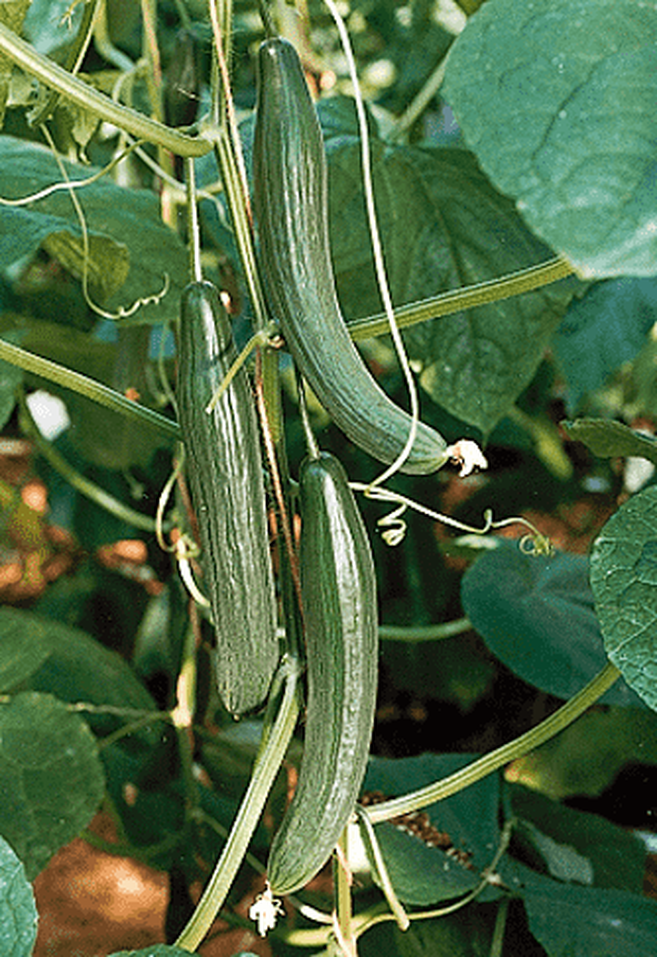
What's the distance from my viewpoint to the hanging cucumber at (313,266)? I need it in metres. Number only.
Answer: 0.69
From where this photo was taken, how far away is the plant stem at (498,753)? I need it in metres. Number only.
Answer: 0.82
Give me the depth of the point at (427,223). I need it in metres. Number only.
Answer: 1.05
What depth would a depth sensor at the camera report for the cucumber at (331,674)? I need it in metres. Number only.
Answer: 0.71
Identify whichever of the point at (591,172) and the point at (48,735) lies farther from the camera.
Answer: point at (48,735)
